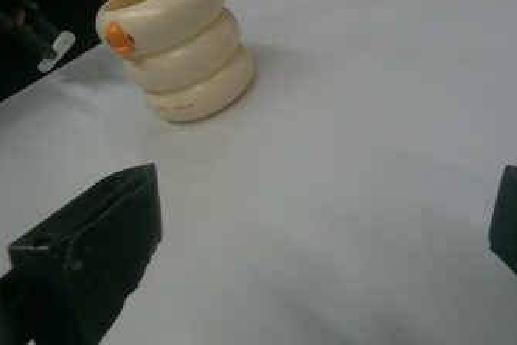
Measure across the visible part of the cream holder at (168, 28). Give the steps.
Real span ~ 9.6 cm
Edges: (126, 72), (235, 17)
Apparent span = sqrt((235 - 126)**2 + (72 - 17)**2) = 122 px
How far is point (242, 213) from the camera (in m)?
0.202
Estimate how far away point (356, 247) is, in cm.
16.4
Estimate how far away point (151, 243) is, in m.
0.082
